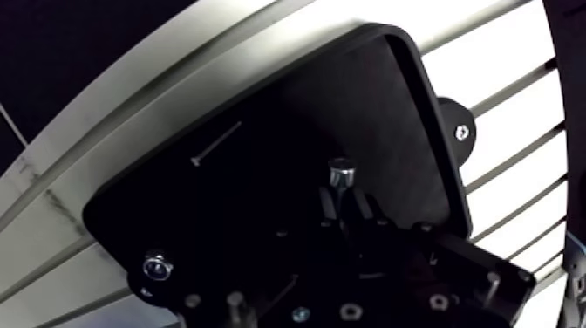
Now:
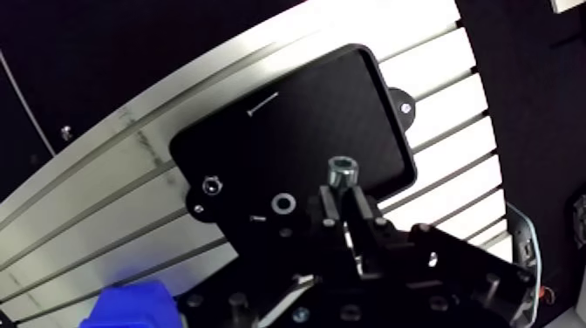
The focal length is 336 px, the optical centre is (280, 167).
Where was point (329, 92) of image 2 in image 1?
[335, 112]
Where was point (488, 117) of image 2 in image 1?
[563, 132]
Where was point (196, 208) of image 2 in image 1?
[143, 291]
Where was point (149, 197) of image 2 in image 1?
[83, 273]
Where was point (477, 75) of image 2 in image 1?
[555, 72]
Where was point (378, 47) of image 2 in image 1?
[416, 29]
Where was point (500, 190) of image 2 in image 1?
[563, 223]
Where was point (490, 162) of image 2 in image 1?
[558, 191]
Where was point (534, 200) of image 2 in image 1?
hidden
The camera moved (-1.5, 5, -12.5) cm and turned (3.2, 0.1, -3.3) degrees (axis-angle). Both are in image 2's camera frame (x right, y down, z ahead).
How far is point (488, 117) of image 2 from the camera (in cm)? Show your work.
Match in image 1: (563, 132)
Lens distortion: too large to triangulate
Depth by eye ≈ 30.7 cm
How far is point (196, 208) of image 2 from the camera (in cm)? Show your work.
Match in image 1: (143, 291)
Lens distortion: too large to triangulate
Depth by eye ≈ 32.3 cm
